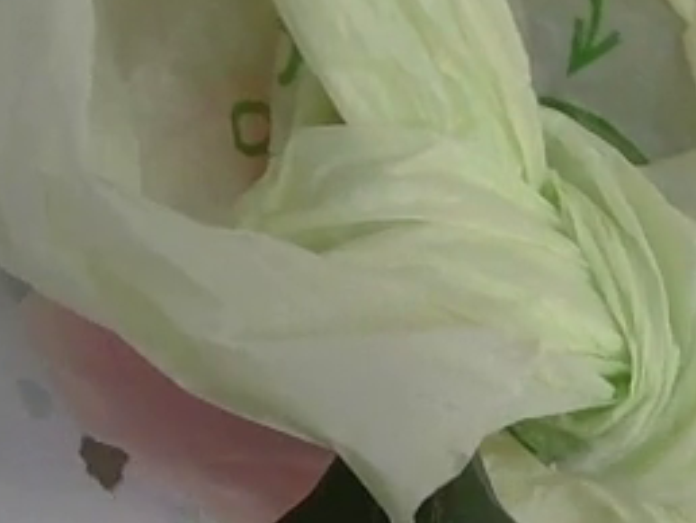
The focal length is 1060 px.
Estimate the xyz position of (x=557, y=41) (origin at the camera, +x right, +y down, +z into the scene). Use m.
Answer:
(0.032, -0.034, 0.160)

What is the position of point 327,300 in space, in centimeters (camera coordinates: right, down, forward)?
(-0.2, 0.5, 12.3)

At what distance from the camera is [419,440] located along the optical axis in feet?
0.373

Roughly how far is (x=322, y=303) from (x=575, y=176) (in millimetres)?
39

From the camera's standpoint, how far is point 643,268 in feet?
0.441

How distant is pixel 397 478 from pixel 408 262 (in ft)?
0.090

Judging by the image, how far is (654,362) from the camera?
0.136 metres

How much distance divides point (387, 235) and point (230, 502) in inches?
4.67

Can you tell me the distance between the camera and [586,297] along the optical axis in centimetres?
13.0

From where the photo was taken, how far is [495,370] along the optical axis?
4.74 inches

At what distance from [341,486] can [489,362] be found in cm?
2.2

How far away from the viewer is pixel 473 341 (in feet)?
0.397

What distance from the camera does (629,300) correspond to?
133mm

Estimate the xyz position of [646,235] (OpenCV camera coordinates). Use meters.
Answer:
(0.039, -0.003, 0.135)

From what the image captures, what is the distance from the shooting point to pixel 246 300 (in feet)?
0.406

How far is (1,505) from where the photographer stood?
0.211 m

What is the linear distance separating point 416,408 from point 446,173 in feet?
0.103
